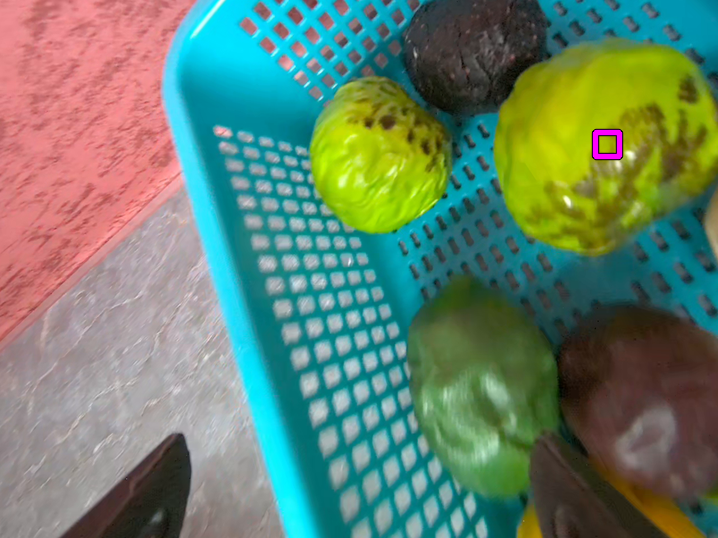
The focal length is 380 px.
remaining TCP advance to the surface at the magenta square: 6.1 cm.
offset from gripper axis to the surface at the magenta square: 8.4 cm to the right / 5.7 cm up.
